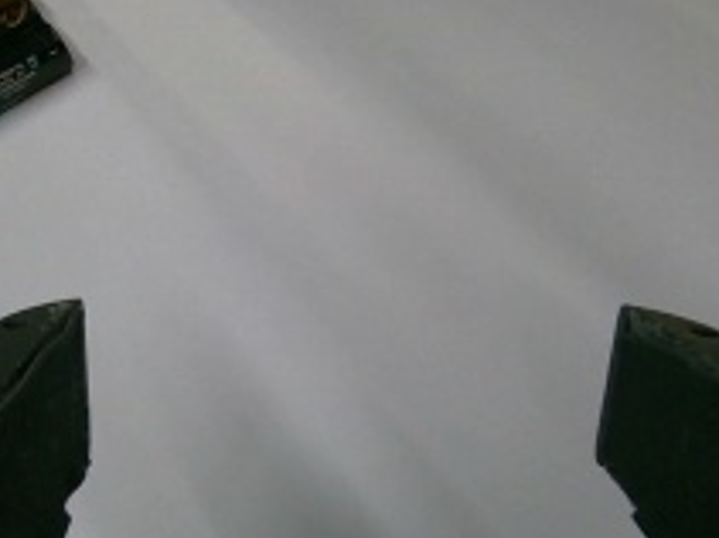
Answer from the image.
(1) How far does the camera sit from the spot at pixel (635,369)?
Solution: 0.093 m
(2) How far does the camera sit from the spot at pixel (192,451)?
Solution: 0.140 m
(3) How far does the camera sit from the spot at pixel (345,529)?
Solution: 0.132 m
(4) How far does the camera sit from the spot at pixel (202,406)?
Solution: 0.145 m
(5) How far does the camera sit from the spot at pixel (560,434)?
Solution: 0.140 m
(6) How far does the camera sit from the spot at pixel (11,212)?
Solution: 0.174 m
